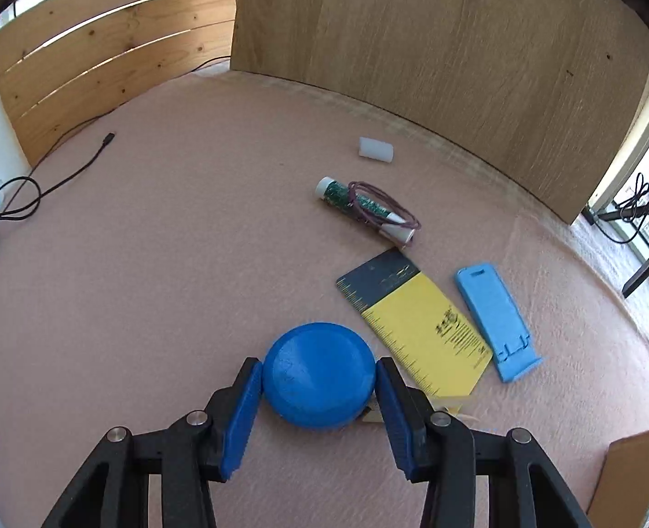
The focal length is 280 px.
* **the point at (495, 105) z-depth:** 9 in.
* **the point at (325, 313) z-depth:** 6 in.
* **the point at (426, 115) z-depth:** 11 in.
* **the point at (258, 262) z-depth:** 7 in.
